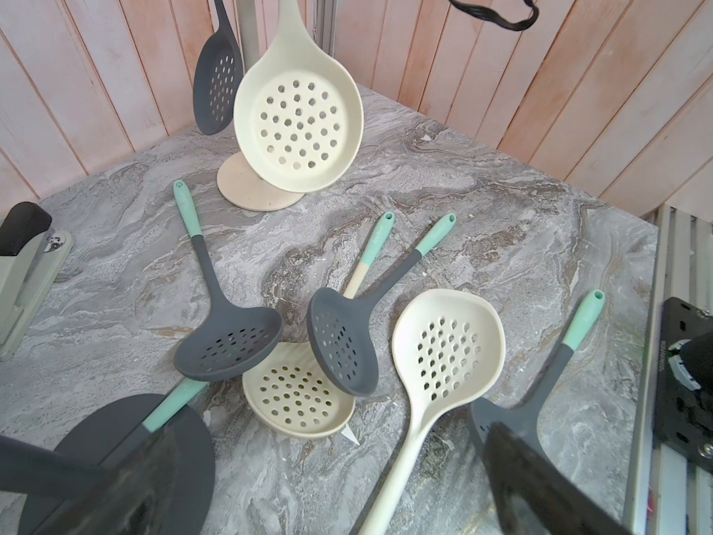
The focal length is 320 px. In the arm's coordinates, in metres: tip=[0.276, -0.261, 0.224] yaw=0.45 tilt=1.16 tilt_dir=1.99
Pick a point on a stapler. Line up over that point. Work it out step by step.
Stapler: at (3, 295)
Where the gripper would land: (314, 501)
Offset right in the picture ≈ -0.302 m
Offset up in the picture ≈ 0.145 m
Picture right, in the arm's axes = (cos(yaw), sin(yaw)) = (cos(0.45), sin(0.45)) = (0.900, 0.435)
Picture up, in the arm's axes = (-sin(yaw), cos(yaw)) = (-0.435, 0.900)
Move = offset right * picture right + offset up * picture up = -0.302 * (0.900, 0.435) + 0.145 * (-0.435, 0.900) = (-0.335, -0.001) m
New position = tip + move = (0.276, -0.261) + (-0.335, -0.001) = (-0.059, -0.262) m
Length of the move = sqrt((-0.335)^2 + (-0.001)^2) = 0.335 m
Lined up before moving (within 0.02 m)? 0.335 >= 0.02, so no
